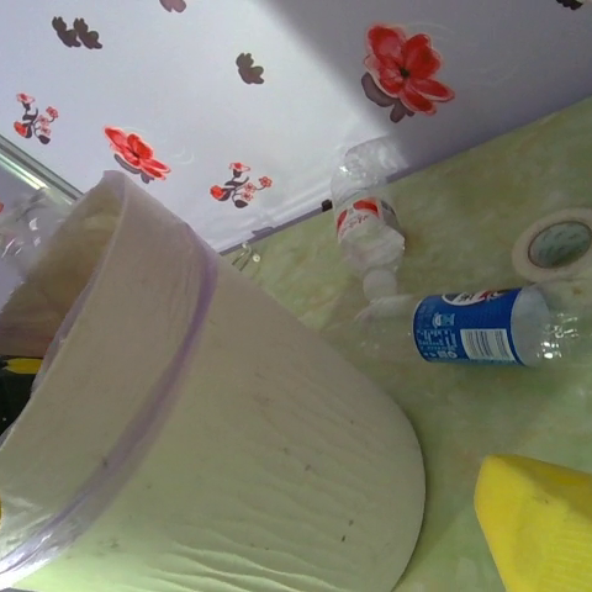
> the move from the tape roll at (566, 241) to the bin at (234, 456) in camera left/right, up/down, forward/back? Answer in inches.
left: 9.7, down: 5.0, back: 3.7
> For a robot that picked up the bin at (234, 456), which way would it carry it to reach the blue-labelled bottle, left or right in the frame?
right
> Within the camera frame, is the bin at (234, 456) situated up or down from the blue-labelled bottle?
down
